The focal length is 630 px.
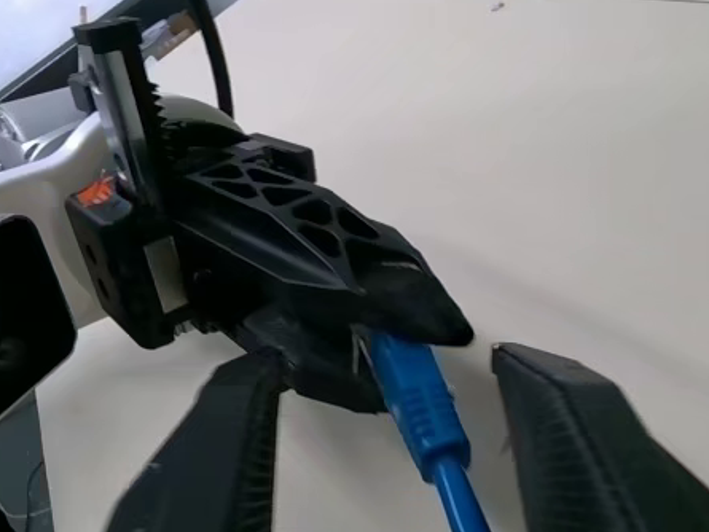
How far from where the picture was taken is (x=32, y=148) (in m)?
0.18

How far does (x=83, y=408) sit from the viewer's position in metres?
0.30

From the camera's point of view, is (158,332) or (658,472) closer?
(658,472)

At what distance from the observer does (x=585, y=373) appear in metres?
0.08

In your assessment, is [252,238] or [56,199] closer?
[252,238]

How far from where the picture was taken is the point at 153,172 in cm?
15.0

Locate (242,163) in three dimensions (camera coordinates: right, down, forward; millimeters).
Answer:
(-27, -25, 155)

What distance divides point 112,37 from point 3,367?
0.259 feet

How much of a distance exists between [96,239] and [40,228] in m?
0.04

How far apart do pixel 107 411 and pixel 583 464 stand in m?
0.27

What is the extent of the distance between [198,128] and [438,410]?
0.11m

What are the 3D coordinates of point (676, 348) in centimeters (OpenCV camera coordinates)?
(9.5, 2.4, 18.7)

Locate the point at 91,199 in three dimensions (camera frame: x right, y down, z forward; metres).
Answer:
(-0.066, -0.017, 0.156)

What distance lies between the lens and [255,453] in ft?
0.23

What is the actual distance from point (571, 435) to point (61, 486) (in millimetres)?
266

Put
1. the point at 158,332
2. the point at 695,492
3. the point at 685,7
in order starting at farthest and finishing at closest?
the point at 685,7
the point at 158,332
the point at 695,492

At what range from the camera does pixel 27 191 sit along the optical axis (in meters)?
0.17

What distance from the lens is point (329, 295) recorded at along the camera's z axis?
0.385ft

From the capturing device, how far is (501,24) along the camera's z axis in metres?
0.38

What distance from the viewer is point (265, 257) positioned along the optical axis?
5.03 inches

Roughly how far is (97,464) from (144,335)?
0.452ft

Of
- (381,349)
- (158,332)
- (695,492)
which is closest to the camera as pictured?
(695,492)

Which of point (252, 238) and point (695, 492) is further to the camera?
point (252, 238)
